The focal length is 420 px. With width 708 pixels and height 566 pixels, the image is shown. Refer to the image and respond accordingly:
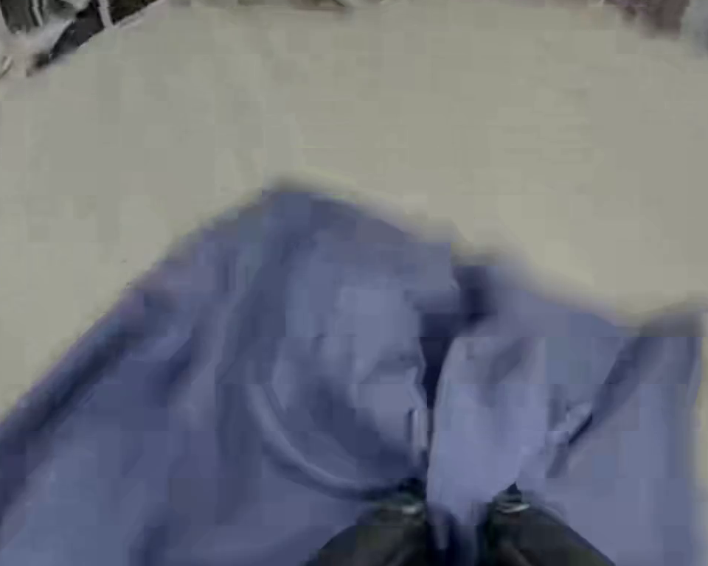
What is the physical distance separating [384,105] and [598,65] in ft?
1.070

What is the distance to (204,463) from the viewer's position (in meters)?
0.136

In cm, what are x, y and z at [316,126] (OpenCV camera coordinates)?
(-3.0, -11.0, 28.7)

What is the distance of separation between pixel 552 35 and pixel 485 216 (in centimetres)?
46.8

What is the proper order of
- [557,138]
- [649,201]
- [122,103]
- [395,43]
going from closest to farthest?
[649,201]
[557,138]
[122,103]
[395,43]

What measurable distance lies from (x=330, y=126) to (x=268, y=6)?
37.4cm

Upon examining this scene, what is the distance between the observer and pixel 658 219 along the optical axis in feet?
0.742

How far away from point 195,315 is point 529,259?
0.164 meters

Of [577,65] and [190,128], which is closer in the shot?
[190,128]

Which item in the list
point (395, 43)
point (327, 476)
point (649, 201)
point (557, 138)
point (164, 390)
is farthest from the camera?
point (395, 43)

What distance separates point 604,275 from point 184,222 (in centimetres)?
23.5

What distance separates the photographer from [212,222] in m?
0.229

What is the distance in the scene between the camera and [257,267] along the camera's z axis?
0.574 feet

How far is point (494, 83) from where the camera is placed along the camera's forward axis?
345 millimetres

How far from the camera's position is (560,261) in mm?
204

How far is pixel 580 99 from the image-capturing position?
338 millimetres

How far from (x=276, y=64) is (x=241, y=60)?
43 millimetres

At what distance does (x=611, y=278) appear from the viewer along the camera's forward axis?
0.643ft

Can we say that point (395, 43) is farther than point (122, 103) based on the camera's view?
Yes

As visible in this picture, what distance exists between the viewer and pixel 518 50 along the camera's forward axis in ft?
1.373

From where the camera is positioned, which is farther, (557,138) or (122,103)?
(122,103)

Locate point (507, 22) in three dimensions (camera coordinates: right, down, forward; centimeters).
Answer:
(20.6, -38.9, 51.4)

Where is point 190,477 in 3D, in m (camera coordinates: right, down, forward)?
(-0.060, 0.067, 0.133)
